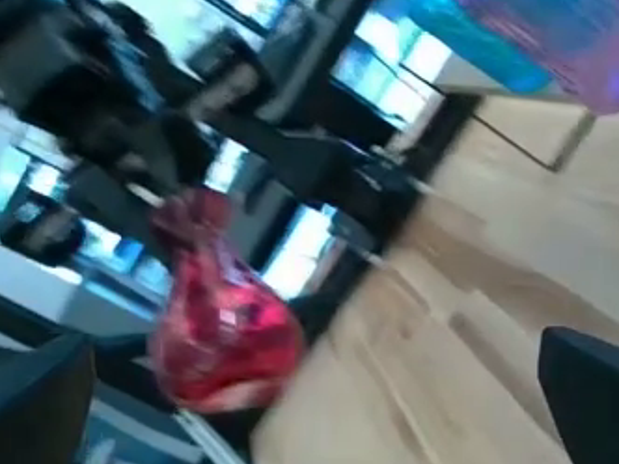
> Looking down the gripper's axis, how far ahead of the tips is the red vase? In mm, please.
131mm.
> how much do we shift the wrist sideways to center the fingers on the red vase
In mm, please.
26mm to the left.
